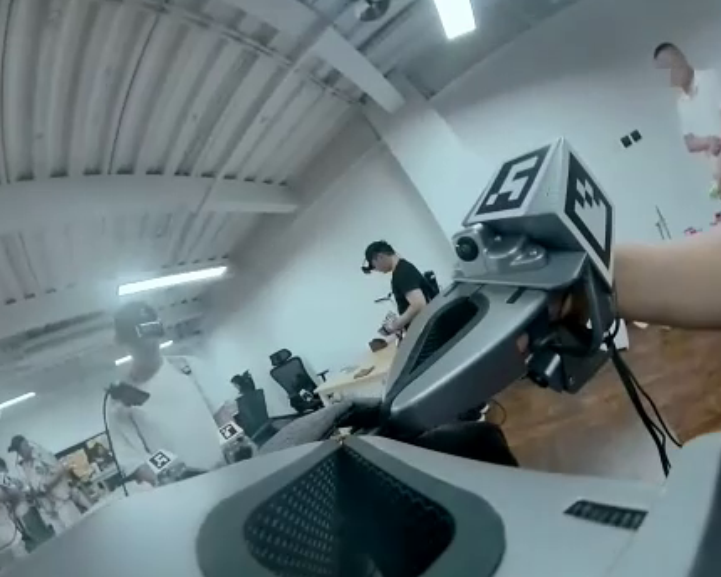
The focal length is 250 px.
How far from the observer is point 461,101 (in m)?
1.977

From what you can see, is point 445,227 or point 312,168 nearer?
point 445,227

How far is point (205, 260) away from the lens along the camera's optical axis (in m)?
3.344

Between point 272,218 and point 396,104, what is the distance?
199.9 cm

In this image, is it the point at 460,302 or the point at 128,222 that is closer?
the point at 460,302

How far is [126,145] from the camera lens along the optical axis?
1.215 m

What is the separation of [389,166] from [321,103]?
0.899 meters

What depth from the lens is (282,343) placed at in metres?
3.574

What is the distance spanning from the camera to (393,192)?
2.514m

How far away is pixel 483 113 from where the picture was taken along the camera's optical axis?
1.930m

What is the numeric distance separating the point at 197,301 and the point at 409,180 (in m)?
4.157

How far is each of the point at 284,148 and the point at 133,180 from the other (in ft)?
4.643

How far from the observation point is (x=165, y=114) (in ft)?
4.071

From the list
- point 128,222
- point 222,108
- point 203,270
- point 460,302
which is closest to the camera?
point 460,302

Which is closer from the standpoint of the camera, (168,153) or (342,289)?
(168,153)

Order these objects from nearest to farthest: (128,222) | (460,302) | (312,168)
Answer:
1. (460,302)
2. (128,222)
3. (312,168)

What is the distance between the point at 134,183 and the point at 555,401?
325.8 cm

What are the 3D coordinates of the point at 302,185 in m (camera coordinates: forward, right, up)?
(2.864, -0.673, 1.235)

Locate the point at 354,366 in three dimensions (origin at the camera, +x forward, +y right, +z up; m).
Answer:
(2.599, -0.058, -0.828)

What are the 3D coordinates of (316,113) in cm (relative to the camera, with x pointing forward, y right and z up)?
(210.3, -38.9, 164.6)

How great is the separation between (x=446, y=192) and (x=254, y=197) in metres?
1.848

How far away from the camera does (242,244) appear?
3454 millimetres

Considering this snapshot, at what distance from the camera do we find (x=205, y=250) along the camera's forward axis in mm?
3099
